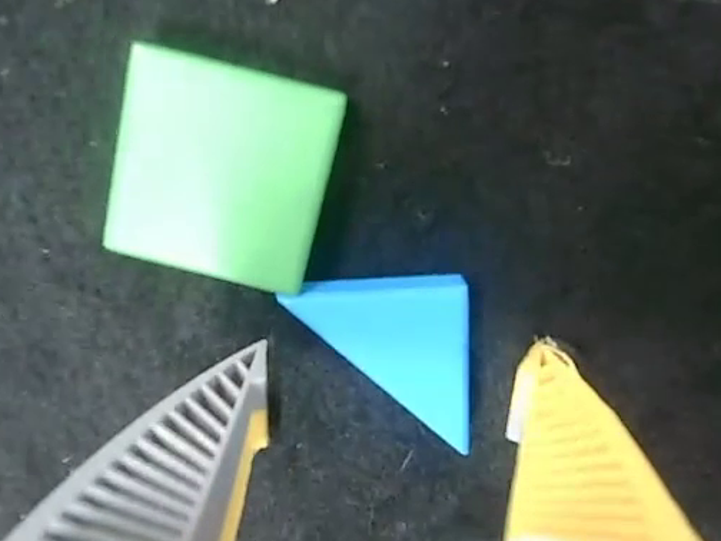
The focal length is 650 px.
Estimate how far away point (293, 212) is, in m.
0.11
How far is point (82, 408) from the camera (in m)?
0.13
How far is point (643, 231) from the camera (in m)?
0.12
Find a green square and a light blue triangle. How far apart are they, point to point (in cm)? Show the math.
Green square: pixel (225, 165), depth ≈ 10.5 cm
Light blue triangle: pixel (402, 337), depth ≈ 11.5 cm
Gap in the image plane ≈ 4.2 cm
Depth gap = 11.5 − 10.5 = 1.0 cm
Distance = √(gap in the image plane² + depth gap²) = √(4.2² + 1.0²) = 4.3 cm
